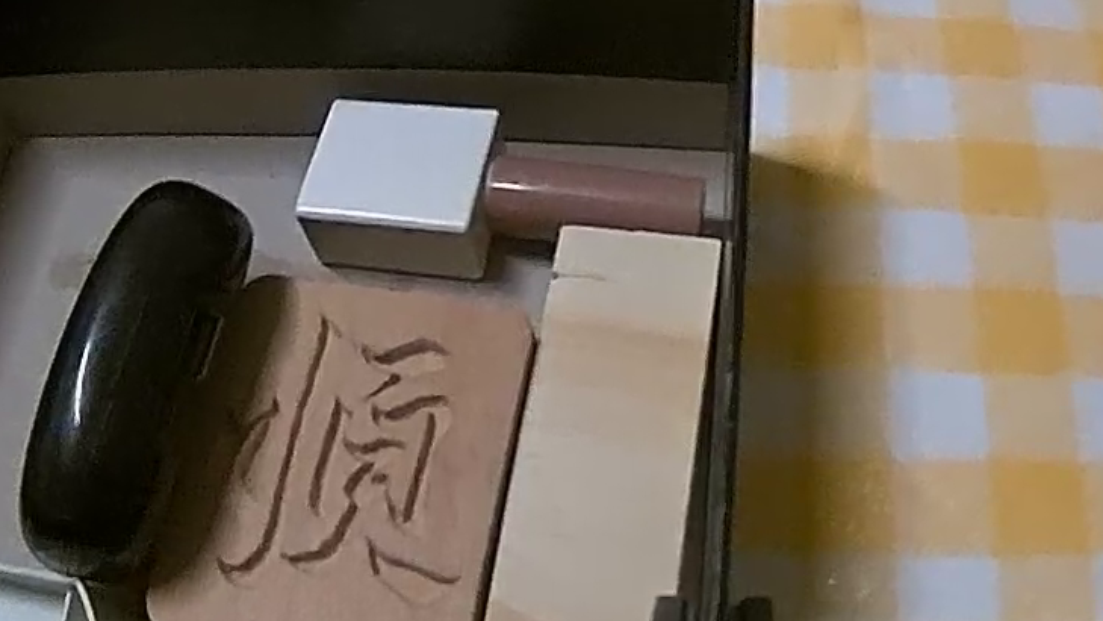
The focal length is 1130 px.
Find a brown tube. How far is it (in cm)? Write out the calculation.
Position in the image: (531, 197)
Endpoints: (484, 191), (703, 220)
Span in the image = √((703 − 484)² + (220 − 191)²) = 221 px
True span ≈ 4.7 cm
Distance from the camera = focal length × true span / span in the image = 1130 × 4.7 / 221 = 24.0 cm
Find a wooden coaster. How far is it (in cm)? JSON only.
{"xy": [338, 497], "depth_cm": 20.0}
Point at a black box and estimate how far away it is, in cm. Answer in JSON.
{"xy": [136, 59], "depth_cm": 23.8}
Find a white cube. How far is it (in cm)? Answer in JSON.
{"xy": [397, 176], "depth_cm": 23.2}
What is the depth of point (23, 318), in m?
0.24
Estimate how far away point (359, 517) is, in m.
0.20
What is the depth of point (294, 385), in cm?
21.0
